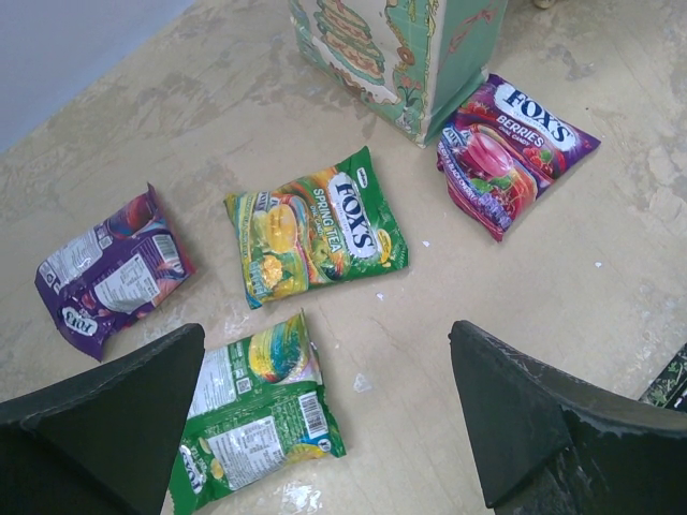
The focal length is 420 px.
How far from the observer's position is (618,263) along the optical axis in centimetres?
39.6

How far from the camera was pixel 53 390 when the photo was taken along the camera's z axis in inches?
3.43

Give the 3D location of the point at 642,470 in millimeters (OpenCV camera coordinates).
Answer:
(39, 28, 55)

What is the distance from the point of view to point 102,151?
1.666ft

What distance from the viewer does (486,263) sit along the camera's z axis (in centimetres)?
41.1

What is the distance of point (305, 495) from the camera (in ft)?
1.195

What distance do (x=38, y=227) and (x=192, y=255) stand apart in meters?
0.202

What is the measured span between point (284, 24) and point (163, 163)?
9.49 inches

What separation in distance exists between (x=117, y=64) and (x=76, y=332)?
36.3 centimetres

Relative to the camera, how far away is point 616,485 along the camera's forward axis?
6.0 cm

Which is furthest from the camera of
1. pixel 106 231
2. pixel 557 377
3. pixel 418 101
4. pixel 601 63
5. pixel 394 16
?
pixel 601 63

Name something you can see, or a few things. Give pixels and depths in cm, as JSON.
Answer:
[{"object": "green packet", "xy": [258, 424], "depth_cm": 35.5}, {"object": "green-yellow packet", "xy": [317, 225], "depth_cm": 41.0}, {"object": "purple packet", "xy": [107, 268], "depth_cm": 42.2}]

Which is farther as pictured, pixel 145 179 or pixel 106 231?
pixel 145 179

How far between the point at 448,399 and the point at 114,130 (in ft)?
1.640

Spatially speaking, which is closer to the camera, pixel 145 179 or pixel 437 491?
pixel 437 491

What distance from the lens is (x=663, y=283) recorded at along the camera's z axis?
0.386 m

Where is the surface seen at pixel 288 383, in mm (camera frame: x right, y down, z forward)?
(-53, 107, 366)

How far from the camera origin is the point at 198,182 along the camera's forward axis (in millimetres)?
478
